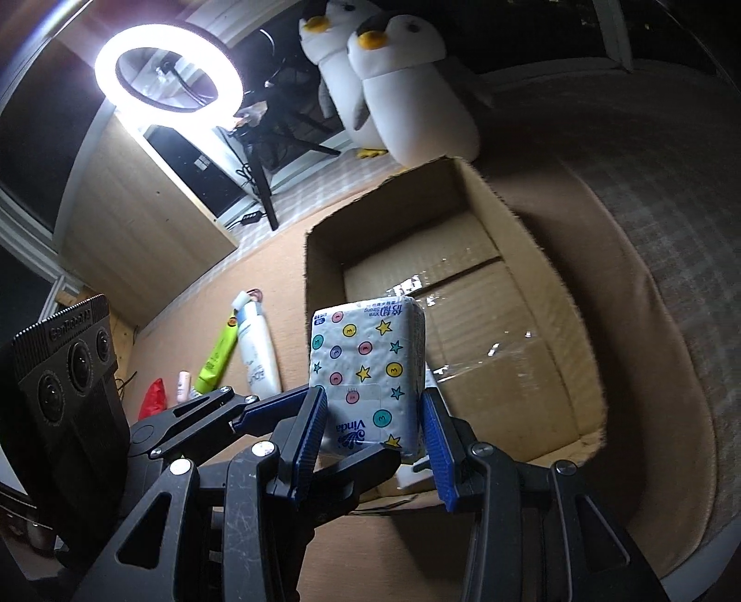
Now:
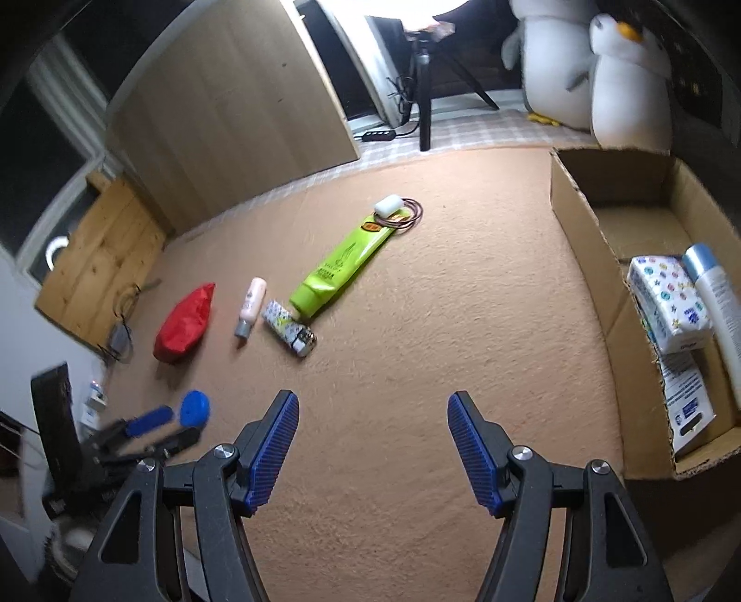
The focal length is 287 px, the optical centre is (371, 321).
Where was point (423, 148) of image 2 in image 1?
[273, 228]
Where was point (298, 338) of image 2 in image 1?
hidden
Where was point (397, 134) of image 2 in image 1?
[262, 214]
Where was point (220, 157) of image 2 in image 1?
[146, 269]
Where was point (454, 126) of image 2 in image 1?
[302, 190]
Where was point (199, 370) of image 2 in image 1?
hidden
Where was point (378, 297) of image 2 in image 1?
[238, 376]
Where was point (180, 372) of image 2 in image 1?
hidden
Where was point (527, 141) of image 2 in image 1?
[349, 188]
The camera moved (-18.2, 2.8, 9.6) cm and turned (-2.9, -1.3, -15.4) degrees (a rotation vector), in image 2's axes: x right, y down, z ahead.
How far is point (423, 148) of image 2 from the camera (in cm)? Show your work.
Match in image 1: (273, 228)
Lens distortion: too large to triangulate
Estimated depth ≈ 35.4 cm
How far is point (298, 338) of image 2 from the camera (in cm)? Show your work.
Match in image 1: hidden, so can't triangulate
Estimated depth ≈ 25.1 cm
